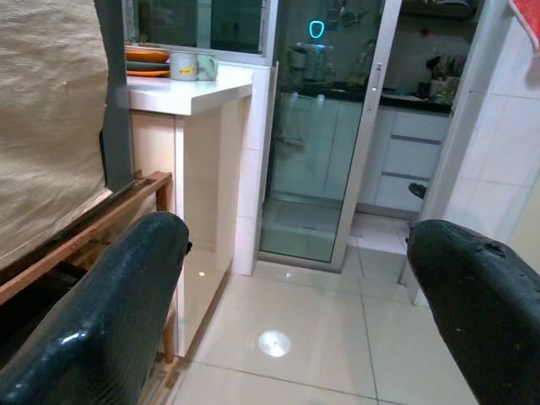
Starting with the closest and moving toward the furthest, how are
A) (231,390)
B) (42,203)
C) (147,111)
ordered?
(42,203) < (147,111) < (231,390)

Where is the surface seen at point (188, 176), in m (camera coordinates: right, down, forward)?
(-0.175, -0.047, 0.752)

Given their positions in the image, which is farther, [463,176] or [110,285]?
[463,176]

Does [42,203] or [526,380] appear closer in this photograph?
[526,380]

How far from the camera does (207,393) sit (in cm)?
89.0

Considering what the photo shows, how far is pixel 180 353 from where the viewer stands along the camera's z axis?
891 millimetres

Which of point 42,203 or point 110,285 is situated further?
point 42,203

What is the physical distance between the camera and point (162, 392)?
869 millimetres

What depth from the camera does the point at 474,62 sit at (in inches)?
41.80

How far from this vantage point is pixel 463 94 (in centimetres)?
110.1

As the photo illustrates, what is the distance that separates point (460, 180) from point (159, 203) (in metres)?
0.908

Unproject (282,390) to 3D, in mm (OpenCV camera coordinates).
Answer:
(36, 511, 915)

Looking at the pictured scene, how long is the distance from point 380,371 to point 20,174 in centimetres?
100.4

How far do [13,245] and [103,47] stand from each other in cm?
26.4

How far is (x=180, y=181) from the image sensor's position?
0.730m

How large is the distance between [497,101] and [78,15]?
3.495ft

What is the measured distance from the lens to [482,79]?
1.022m

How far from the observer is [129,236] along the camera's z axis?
7.9 cm

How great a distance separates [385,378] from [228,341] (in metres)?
0.463

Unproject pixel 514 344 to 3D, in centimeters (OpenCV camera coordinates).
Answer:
(4.6, 2.7, 6.4)

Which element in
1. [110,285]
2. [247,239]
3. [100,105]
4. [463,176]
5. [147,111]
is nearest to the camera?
[110,285]

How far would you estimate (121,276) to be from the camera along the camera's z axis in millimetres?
66

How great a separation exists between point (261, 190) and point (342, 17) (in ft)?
2.081
